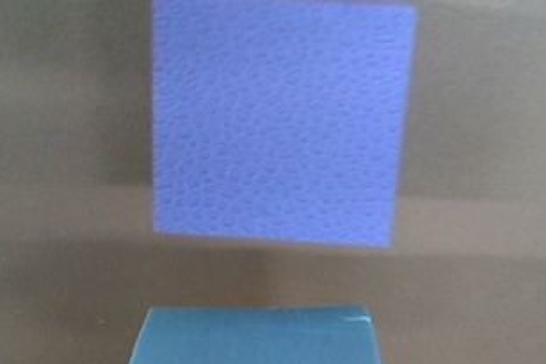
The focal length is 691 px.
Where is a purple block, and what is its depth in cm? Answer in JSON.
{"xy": [285, 113], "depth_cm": 16.1}
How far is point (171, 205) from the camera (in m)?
0.17
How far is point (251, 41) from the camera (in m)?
0.16
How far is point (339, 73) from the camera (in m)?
0.16
